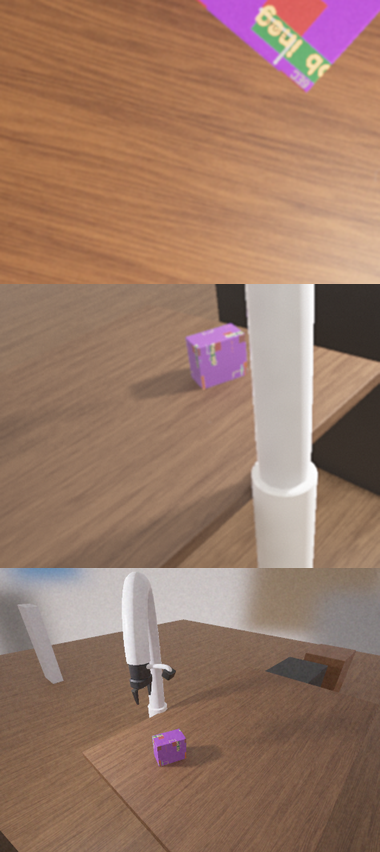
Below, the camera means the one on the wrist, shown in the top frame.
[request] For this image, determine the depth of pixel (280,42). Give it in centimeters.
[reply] approx. 20.7 centimeters
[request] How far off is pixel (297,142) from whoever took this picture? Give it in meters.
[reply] approx. 0.314 meters
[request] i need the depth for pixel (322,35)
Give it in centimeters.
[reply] approx. 20.6 centimeters
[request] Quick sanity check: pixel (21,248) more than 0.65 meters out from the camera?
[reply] no
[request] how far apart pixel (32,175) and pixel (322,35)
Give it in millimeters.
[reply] approx. 200 millimeters
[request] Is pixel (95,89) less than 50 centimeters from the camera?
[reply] yes
